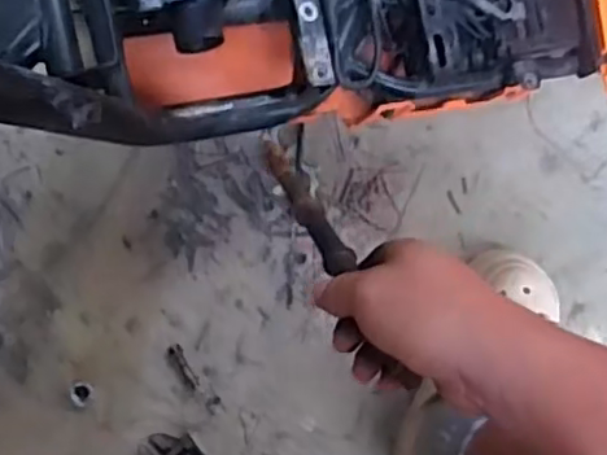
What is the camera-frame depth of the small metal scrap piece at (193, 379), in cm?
78.9
